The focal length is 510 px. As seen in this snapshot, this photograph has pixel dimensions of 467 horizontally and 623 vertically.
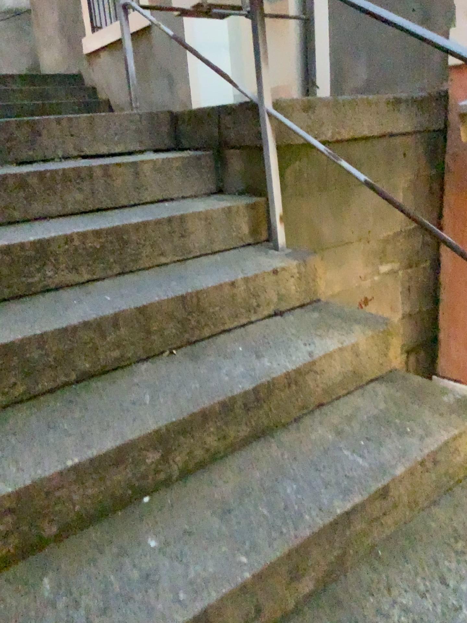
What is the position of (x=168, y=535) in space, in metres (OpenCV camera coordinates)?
(-0.13, 0.46, 1.03)

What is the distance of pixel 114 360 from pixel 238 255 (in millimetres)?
678

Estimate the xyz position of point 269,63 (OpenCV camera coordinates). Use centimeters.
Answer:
(26, -167, 355)

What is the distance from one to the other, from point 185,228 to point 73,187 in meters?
0.44

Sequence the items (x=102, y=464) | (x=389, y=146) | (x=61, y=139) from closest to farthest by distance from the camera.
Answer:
(x=102, y=464) → (x=61, y=139) → (x=389, y=146)

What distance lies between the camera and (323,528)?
105 cm

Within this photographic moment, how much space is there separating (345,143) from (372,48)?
873 millimetres

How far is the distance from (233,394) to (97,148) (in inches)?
54.6

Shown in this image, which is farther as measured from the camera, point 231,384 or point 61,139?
point 61,139

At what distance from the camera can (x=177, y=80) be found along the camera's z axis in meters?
4.23

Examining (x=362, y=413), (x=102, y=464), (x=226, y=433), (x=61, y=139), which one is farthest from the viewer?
(x=61, y=139)

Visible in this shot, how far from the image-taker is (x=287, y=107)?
78.8 inches

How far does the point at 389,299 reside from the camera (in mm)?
2520

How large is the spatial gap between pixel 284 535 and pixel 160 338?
640mm

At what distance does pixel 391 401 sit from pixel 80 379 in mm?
871

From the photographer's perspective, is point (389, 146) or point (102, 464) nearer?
point (102, 464)

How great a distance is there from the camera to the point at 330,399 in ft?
4.84

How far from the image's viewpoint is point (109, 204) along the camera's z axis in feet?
6.25

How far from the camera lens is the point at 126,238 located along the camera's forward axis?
1.66 m

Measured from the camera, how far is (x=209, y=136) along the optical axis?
2.20 metres

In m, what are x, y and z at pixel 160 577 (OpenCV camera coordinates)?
(-0.13, 0.50, 0.94)

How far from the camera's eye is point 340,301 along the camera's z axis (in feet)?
7.58

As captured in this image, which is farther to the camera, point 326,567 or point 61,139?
point 61,139
